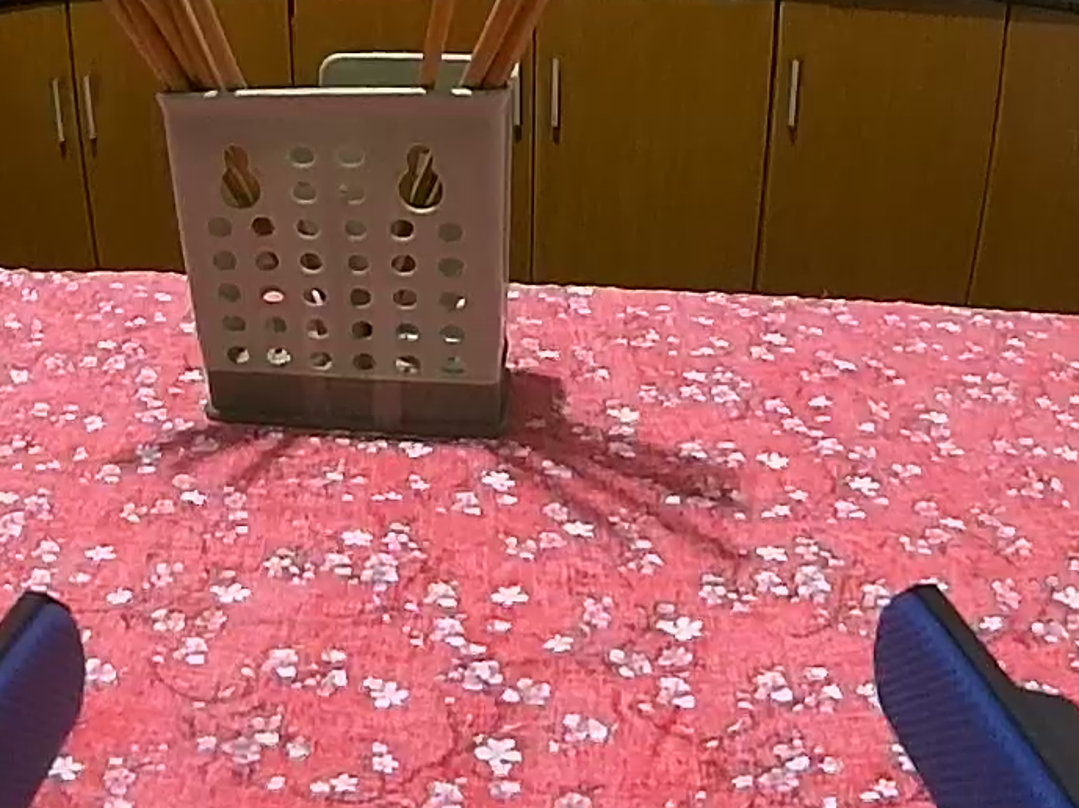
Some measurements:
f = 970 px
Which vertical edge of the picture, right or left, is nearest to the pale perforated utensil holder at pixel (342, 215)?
Left

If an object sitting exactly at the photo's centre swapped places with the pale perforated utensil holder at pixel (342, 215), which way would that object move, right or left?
Left

